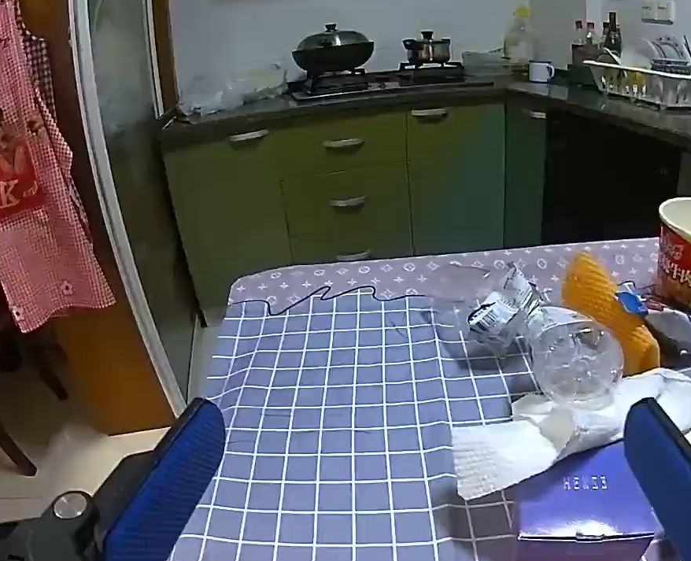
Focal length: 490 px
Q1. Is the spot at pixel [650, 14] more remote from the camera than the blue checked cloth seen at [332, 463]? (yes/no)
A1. yes

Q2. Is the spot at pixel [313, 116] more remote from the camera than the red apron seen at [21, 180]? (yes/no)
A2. yes

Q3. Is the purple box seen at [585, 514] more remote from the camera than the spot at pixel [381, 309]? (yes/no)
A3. no

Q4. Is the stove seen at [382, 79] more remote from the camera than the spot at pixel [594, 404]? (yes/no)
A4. yes

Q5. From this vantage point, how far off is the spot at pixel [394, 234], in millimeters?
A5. 1852 millimeters or so.

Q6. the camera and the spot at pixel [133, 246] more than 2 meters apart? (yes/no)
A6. no

